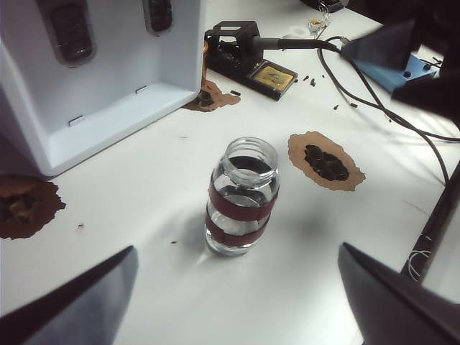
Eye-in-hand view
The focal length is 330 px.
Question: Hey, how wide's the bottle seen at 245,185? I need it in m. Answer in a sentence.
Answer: To fit around the bottle seen at 245,185, the fingers should spread 0.055 m.

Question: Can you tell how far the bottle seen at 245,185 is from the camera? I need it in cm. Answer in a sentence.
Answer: The depth of the bottle seen at 245,185 is 25.7 cm.

